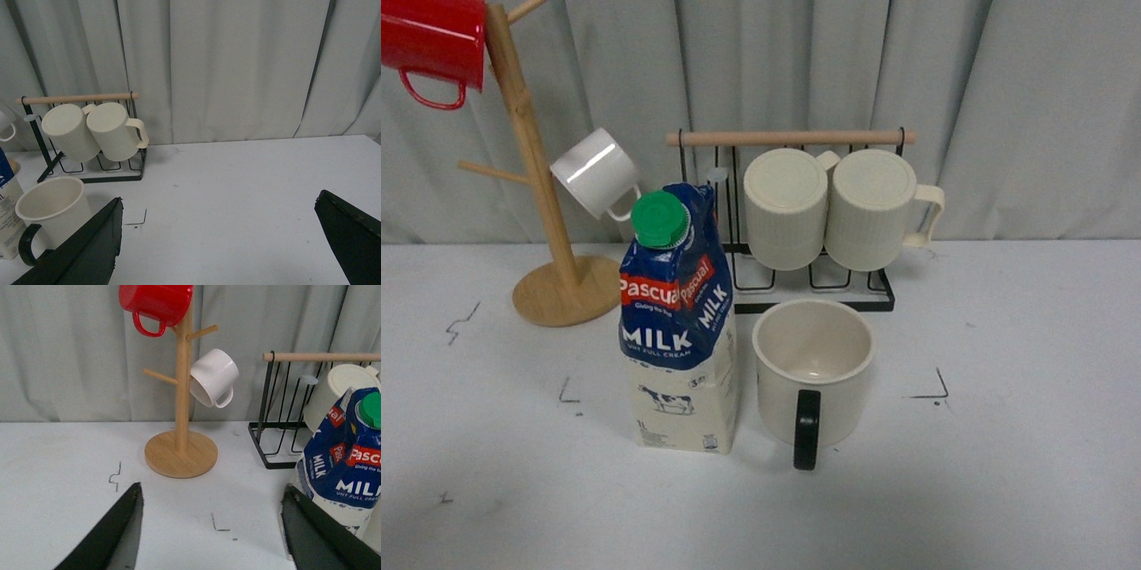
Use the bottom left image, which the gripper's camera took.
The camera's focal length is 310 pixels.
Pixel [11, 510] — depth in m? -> 0.411m
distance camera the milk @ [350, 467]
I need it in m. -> 0.271m
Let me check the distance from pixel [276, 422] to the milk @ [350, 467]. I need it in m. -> 0.343m
